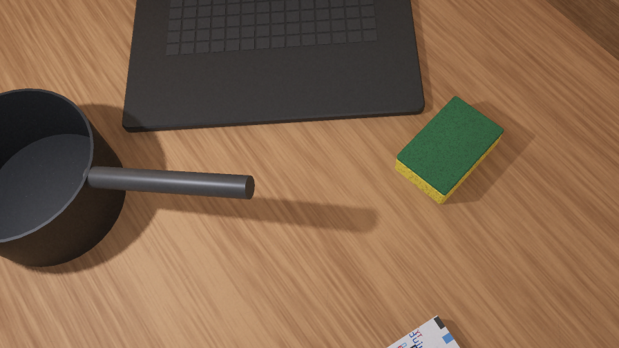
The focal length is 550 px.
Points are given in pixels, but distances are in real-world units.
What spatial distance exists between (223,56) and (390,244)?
309mm

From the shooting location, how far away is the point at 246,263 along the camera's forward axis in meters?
0.589

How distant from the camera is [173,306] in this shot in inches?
22.66

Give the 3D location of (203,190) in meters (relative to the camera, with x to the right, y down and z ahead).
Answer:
(-0.096, 0.015, 0.502)

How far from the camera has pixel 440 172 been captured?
1.907 feet

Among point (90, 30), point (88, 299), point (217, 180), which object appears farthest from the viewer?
point (90, 30)

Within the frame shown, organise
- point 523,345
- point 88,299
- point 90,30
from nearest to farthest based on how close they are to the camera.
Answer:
point 523,345
point 88,299
point 90,30

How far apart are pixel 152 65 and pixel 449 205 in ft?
1.297

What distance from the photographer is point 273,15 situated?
706 mm

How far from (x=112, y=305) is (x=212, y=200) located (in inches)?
5.93

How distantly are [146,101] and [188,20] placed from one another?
0.412ft

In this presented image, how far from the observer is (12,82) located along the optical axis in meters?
0.707

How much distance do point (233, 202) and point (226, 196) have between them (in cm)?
12.0

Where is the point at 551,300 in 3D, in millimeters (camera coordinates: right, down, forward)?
(241, 126, 553)

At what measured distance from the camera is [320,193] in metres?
0.616

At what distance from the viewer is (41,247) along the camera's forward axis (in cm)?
54.9

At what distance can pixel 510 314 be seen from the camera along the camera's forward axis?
55.0 cm

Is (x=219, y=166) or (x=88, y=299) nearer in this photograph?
(x=88, y=299)

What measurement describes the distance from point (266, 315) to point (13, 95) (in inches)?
13.92

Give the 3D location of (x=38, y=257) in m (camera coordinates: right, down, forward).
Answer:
(-0.279, 0.086, 0.571)

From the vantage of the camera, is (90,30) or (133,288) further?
(90,30)

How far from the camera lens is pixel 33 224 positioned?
62.0 centimetres

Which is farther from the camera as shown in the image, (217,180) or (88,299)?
(88,299)
